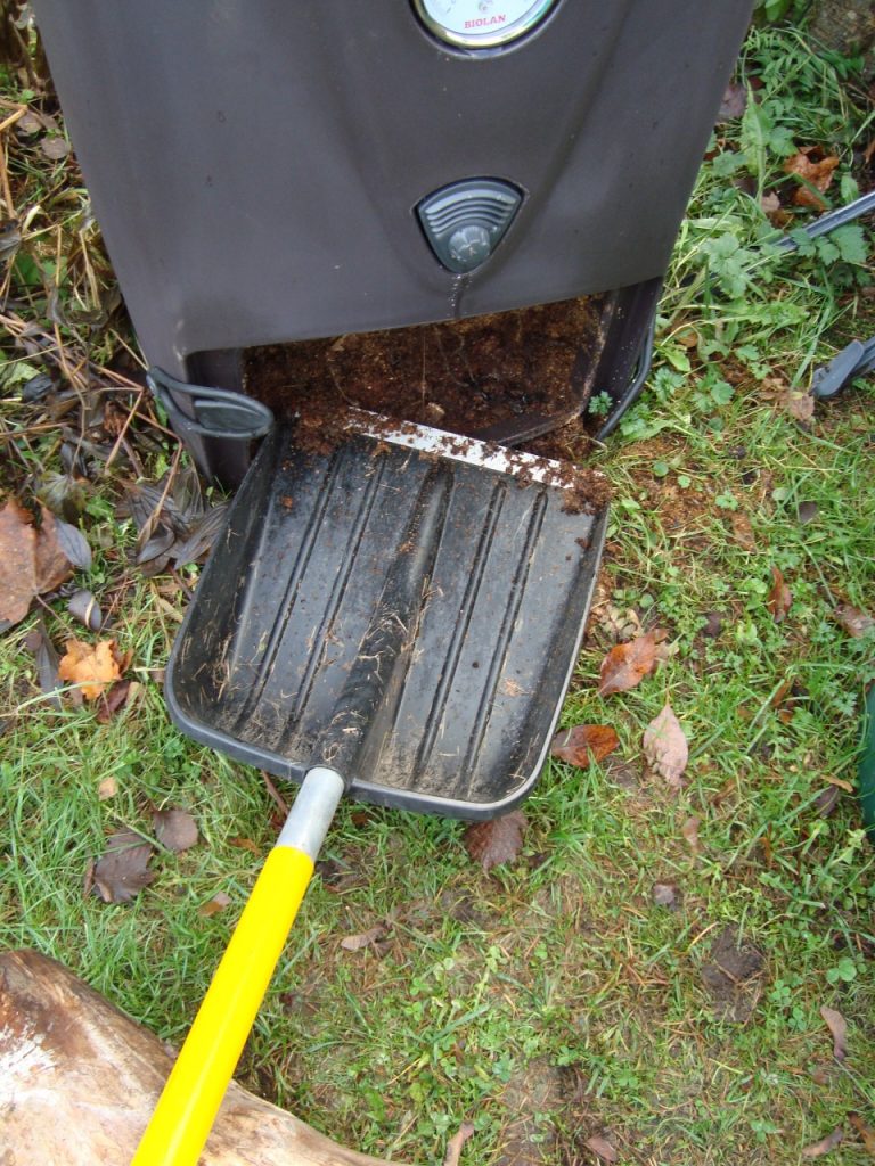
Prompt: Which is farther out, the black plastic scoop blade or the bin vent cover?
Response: the black plastic scoop blade

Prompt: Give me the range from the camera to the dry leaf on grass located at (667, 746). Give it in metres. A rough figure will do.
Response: about 1.4 meters

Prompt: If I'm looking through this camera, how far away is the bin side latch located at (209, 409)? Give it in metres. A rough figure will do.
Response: about 1.2 meters

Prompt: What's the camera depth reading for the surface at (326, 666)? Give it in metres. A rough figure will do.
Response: about 1.3 meters

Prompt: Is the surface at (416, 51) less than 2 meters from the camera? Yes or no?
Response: yes

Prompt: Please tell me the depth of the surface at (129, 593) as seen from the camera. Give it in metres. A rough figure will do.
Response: about 1.4 meters

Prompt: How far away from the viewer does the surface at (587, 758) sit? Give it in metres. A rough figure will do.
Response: about 1.3 meters

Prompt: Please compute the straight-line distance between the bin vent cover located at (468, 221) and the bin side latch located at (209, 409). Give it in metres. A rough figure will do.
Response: about 0.3 meters

